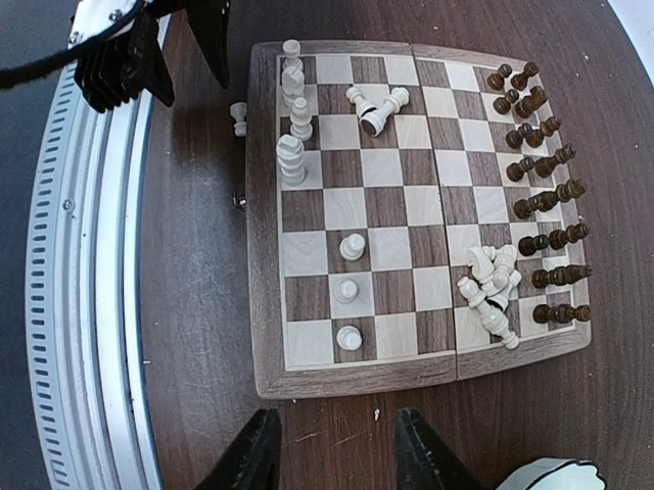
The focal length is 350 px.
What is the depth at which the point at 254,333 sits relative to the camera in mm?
224

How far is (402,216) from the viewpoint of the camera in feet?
0.807

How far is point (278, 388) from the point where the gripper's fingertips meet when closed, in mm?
139

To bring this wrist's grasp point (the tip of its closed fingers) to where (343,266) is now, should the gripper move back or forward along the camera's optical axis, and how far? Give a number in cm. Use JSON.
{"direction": "forward", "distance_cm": 14.5}

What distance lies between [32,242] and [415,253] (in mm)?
338

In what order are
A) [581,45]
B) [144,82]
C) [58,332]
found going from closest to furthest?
[144,82] → [58,332] → [581,45]

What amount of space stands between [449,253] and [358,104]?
0.434ft

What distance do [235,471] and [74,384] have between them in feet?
0.874

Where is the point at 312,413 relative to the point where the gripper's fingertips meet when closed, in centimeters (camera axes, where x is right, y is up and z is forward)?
(-1.6, -7.5, 14.8)

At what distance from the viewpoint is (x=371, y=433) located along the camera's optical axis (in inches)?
9.46

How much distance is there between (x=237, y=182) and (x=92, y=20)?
0.169 m

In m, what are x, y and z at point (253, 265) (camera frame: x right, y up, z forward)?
(-0.053, -0.016, 0.233)

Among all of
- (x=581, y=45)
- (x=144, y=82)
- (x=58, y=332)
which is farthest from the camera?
(x=581, y=45)

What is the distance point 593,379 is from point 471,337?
0.576 feet

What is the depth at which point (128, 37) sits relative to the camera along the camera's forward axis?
0.111 m

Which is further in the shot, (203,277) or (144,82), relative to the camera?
(203,277)

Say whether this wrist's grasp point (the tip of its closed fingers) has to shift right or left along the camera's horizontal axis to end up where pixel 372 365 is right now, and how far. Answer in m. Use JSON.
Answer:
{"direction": "right", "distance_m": 0.026}

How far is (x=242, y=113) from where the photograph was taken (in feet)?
0.878

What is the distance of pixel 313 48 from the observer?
269 millimetres

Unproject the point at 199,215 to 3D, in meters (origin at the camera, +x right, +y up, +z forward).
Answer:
(-0.104, 0.021, 0.260)

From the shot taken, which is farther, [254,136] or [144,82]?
[254,136]

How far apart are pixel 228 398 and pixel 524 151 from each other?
31.9 cm

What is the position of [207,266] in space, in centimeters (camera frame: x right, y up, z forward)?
(-9.4, -1.9, 25.3)

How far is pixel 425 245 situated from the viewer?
0.799ft

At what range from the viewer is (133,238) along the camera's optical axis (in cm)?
25.2

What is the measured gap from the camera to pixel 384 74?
0.880ft
